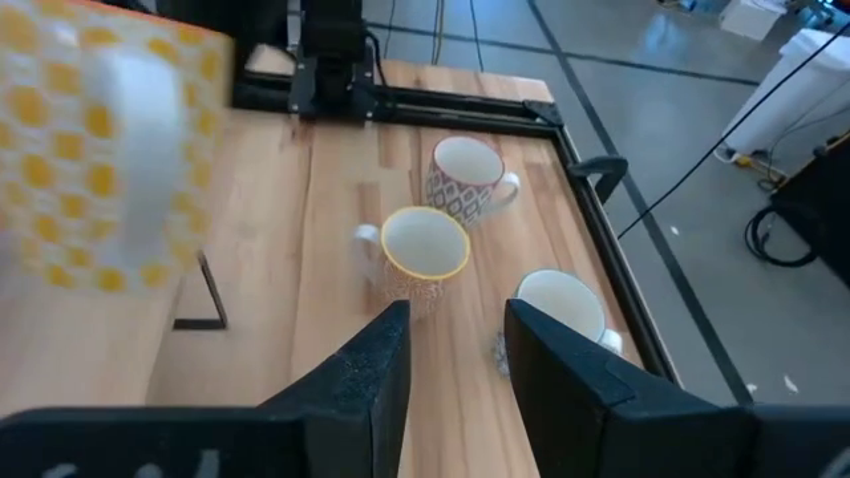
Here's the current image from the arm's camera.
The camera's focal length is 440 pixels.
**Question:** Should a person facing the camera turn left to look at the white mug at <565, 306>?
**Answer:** Yes.

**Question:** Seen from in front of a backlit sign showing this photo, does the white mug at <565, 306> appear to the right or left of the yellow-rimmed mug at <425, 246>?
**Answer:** Right.

